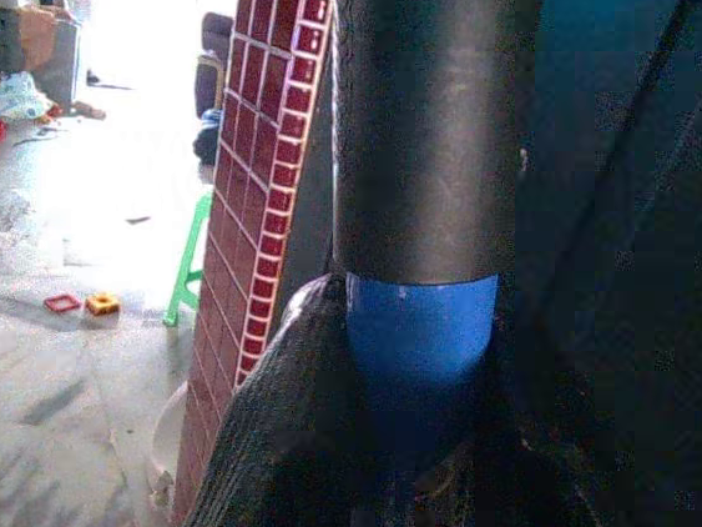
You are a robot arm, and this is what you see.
How far away does the blue handle near (420, 345) sit from the point where this was shot?
[A] 64mm
[B] 95mm
A
What is the distance between the spot at (485, 269) and the spot at (114, 335), measured point to point?
[A] 1397mm
[B] 2795mm
A
Depth estimate for the spot at (74, 390), please.
[A] 1111mm
[B] 1749mm
A
In this image, which is closer: the spot at (478, 118) or the spot at (114, 335)?
[A] the spot at (478, 118)
[B] the spot at (114, 335)
A
Looking at this photo, what's the depth of the spot at (66, 330)?
[A] 2743mm
[B] 1280mm
B
So is the spot at (269, 408) further from the camera than 100mm, would you say?
[A] Yes
[B] No
B
